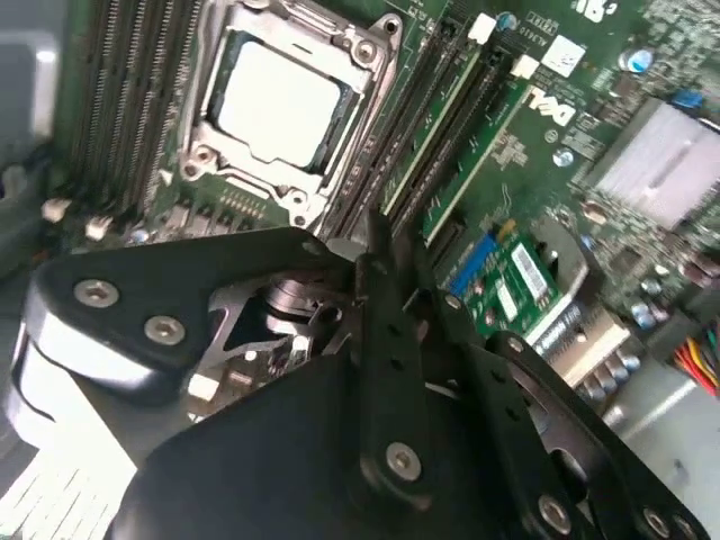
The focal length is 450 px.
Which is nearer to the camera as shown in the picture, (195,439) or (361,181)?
(195,439)

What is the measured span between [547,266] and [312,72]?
0.120 m

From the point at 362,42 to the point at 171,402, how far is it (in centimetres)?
15.2

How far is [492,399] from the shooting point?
8.6cm

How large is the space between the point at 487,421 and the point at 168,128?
0.185m

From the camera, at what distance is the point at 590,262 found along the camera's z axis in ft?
0.506

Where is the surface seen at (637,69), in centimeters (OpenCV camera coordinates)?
(10.8, -7.6, 17.0)

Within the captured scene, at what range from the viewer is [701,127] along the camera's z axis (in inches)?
7.10

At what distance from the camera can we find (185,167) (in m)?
0.208

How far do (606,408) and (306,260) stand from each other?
23.8 cm

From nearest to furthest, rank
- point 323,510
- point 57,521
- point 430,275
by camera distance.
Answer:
point 323,510, point 430,275, point 57,521

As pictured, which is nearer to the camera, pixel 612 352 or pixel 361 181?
pixel 361 181

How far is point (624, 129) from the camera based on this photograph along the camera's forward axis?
18.8cm

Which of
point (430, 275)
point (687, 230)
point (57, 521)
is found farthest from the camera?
point (687, 230)

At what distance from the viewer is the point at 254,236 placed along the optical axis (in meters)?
0.109

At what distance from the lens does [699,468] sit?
205 millimetres

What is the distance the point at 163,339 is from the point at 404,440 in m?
0.041

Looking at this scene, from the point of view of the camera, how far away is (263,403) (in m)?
0.073

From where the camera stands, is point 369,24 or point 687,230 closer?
point 369,24

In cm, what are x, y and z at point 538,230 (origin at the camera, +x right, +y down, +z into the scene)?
(7.6, -1.5, 18.7)

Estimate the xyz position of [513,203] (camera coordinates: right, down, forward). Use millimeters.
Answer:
(73, -30, 210)

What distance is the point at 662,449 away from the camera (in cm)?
22.5

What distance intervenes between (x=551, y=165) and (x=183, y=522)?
0.650 ft
